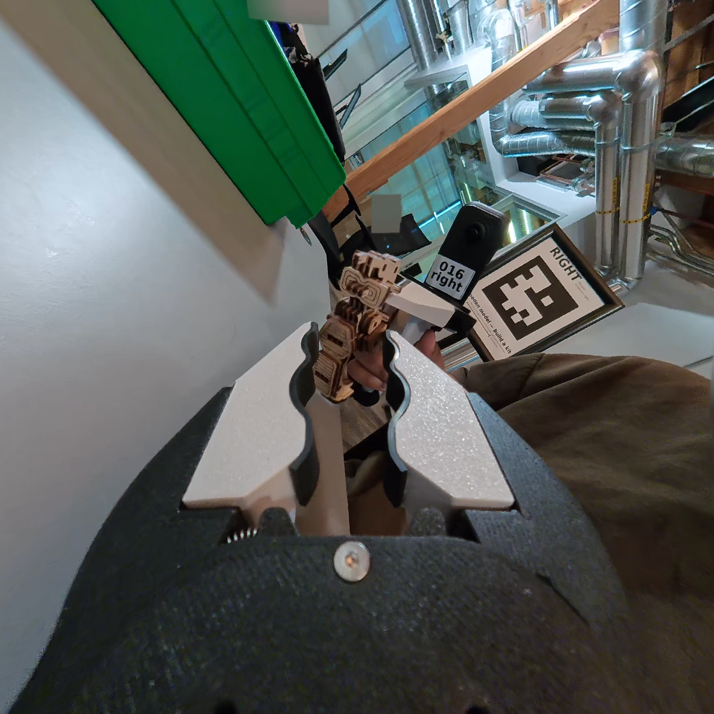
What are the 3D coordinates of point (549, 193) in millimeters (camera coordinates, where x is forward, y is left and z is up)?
(3199, -2059, 1745)

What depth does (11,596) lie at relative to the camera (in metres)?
0.066

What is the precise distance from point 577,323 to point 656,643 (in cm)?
64.5

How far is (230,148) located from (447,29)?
589.3 cm

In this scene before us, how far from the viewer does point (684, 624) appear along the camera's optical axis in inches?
6.91

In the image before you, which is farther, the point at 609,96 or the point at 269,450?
the point at 609,96

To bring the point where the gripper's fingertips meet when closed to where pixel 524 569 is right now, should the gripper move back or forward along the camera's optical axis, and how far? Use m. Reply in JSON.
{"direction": "back", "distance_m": 0.103}

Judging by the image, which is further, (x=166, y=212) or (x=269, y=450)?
(x=166, y=212)

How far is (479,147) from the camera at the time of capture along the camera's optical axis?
433.1 centimetres

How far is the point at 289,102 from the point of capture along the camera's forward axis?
26.2 cm

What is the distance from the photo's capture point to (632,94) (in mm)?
1768

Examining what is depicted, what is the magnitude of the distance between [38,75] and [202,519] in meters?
0.221

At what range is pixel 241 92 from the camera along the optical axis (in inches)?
10.09

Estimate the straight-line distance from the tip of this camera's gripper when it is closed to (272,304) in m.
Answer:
0.129

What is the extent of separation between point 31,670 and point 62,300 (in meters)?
0.101

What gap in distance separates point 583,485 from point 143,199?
0.375 metres

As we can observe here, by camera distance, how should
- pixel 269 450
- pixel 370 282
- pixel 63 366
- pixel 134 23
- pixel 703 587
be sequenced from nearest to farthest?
pixel 269 450, pixel 63 366, pixel 370 282, pixel 703 587, pixel 134 23

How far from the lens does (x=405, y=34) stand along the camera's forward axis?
15.741 ft

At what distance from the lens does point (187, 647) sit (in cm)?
4.1

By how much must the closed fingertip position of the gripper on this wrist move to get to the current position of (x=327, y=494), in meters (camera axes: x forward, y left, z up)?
(0.042, 0.019, -0.104)

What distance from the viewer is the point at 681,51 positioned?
2127 millimetres

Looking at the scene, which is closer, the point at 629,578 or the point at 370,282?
the point at 370,282

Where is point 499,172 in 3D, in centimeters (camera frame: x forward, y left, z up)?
(385.9, -183.7, 237.3)

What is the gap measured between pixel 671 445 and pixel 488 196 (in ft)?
16.239

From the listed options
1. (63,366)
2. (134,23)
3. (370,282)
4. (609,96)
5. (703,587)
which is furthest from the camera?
(609,96)

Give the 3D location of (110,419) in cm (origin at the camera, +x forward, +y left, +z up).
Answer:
(10.0, 8.2, -2.1)

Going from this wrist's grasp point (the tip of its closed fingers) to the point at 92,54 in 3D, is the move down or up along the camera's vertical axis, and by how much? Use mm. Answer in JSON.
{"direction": "up", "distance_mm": 177}
